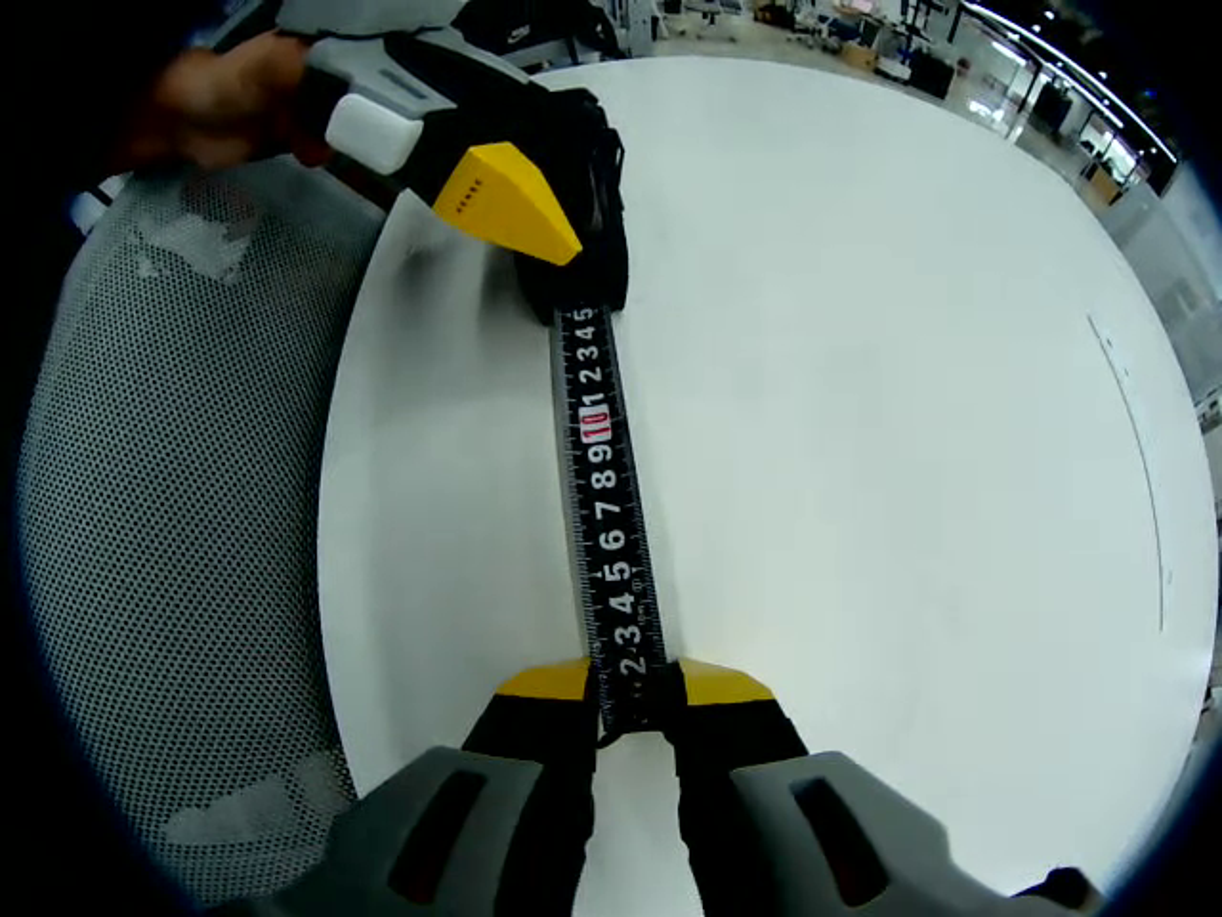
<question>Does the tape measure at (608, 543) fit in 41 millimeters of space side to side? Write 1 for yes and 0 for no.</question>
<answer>1</answer>
